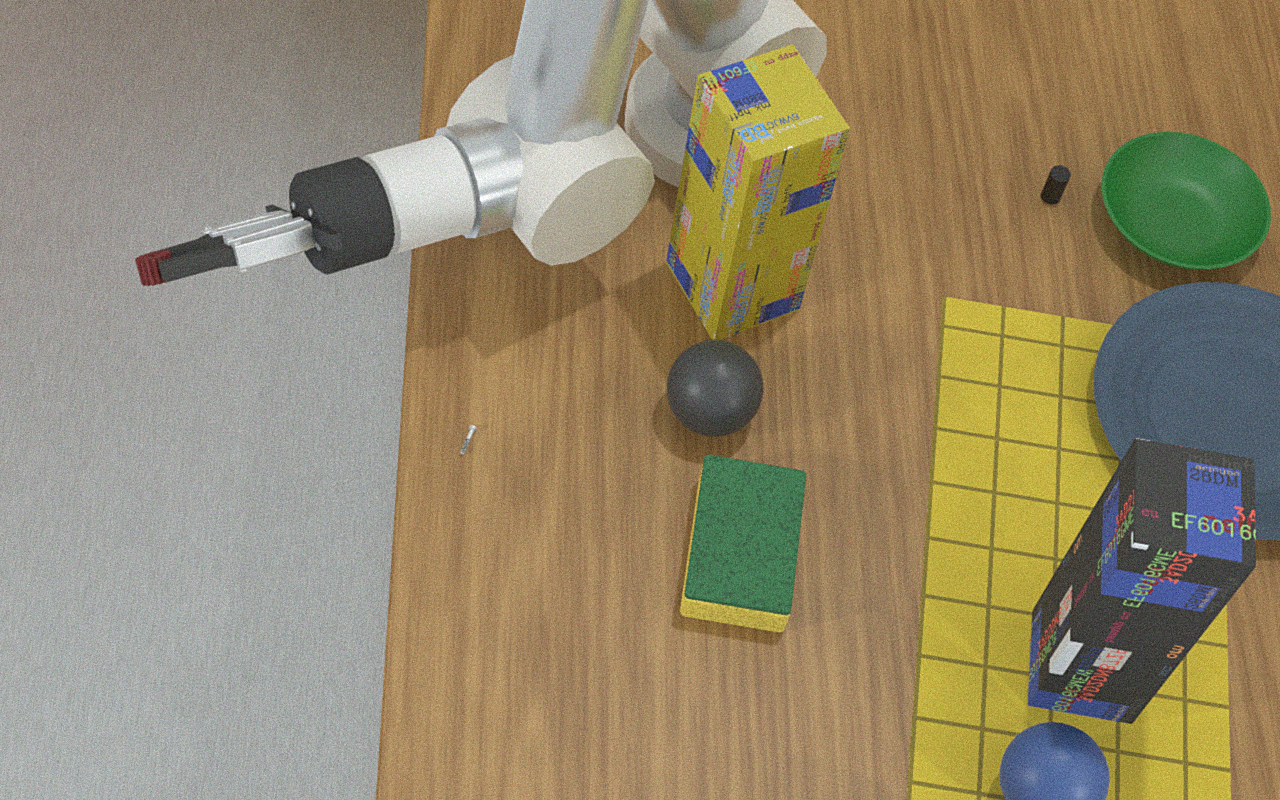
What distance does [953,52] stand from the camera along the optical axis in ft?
5.13

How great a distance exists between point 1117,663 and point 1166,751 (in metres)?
0.10

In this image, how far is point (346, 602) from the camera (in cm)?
210.9

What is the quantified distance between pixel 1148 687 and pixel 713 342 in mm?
362

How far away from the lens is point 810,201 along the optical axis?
1295mm

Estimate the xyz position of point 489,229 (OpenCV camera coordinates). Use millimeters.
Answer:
(-100, -113, 1294)

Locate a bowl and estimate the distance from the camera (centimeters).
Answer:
[1186,200], 149.9 centimeters

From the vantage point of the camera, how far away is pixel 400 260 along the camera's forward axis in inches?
92.62

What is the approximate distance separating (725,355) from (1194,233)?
16.30 inches

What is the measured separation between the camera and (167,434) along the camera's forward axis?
2199 mm

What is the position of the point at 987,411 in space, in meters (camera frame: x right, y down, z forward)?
(0.247, 0.008, 1.384)

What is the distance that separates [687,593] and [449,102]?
46.0 cm

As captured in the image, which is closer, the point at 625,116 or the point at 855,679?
the point at 855,679

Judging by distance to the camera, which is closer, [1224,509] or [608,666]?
[1224,509]

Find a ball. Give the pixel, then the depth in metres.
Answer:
(714, 388), 1.302 metres

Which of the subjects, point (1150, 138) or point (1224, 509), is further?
point (1150, 138)

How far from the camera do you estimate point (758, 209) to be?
4.173 ft

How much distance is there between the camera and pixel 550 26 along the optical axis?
1219 millimetres

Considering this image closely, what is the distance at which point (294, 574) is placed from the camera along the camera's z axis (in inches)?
83.52
